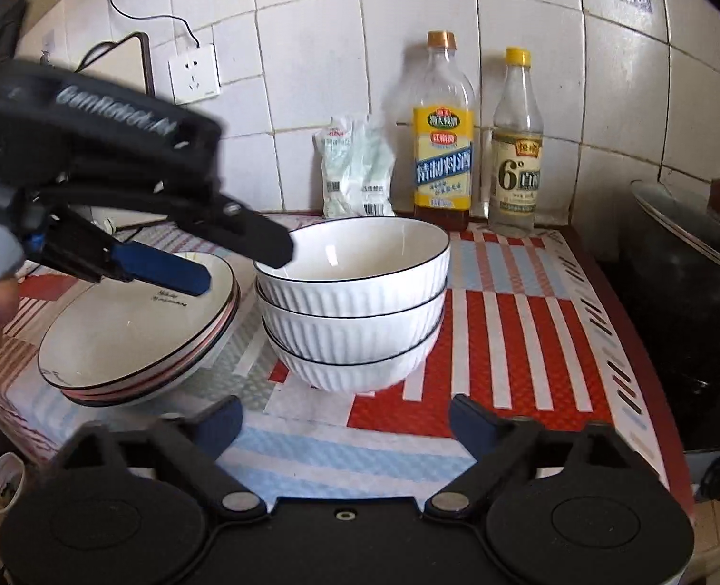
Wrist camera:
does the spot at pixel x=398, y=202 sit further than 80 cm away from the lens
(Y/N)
N
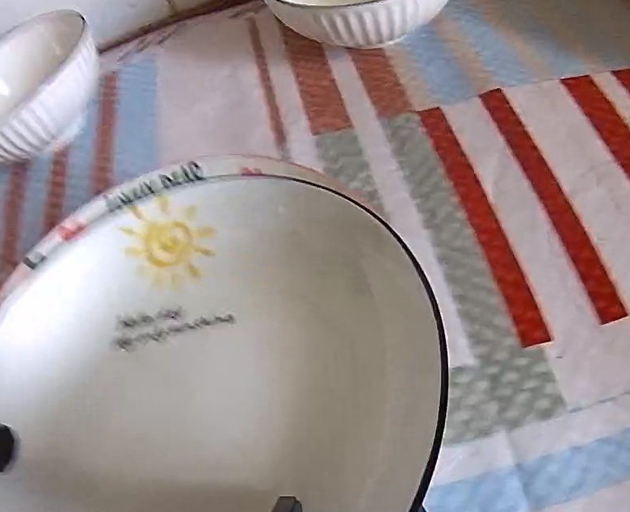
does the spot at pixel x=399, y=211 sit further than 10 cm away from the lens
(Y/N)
Y
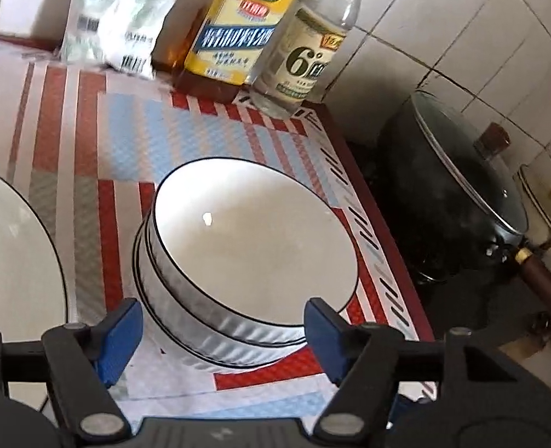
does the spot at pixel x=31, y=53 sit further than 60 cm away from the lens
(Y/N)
N
